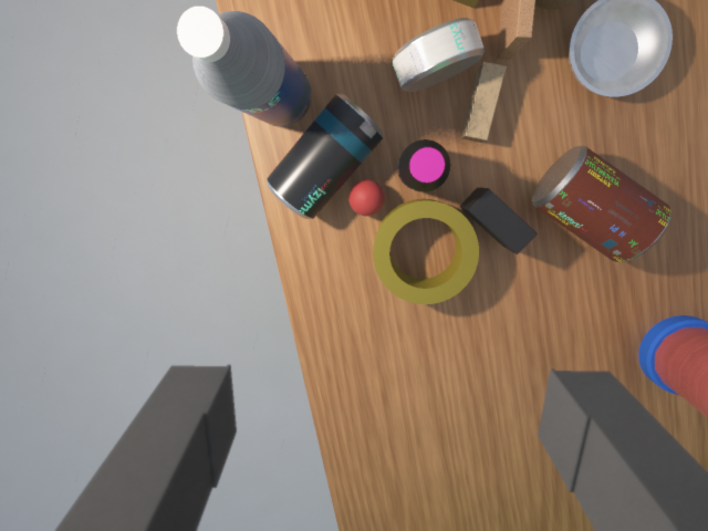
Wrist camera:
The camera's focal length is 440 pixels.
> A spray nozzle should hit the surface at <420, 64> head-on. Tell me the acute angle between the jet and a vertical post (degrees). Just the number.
32
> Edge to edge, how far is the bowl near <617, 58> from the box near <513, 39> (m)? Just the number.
0.05
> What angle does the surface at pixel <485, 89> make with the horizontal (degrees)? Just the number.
1
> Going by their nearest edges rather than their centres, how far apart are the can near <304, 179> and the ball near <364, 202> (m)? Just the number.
0.01
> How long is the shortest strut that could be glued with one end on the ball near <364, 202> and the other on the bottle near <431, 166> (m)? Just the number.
0.02
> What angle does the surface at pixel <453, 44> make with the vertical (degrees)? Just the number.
78
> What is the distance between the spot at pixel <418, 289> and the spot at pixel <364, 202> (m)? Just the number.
0.11
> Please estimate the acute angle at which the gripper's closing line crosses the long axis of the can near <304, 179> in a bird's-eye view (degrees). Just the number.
49
